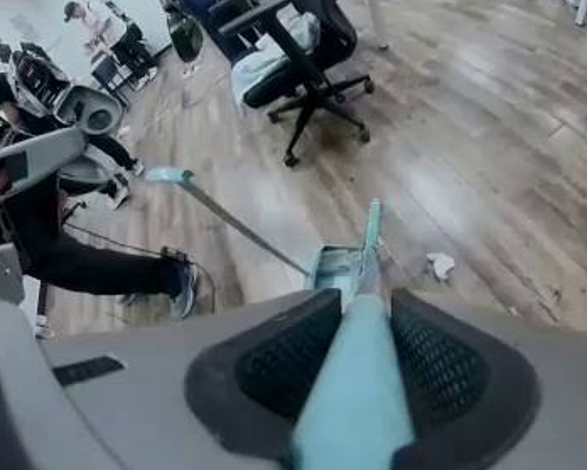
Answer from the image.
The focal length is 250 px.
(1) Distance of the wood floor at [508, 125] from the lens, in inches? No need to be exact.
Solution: 30 in.
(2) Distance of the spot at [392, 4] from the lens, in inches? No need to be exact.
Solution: 60 in.
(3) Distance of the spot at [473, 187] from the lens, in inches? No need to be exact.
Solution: 31 in.
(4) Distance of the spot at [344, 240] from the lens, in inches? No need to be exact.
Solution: 40 in.
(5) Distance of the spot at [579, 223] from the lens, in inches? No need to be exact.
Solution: 22 in.
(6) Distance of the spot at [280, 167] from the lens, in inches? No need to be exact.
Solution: 52 in.
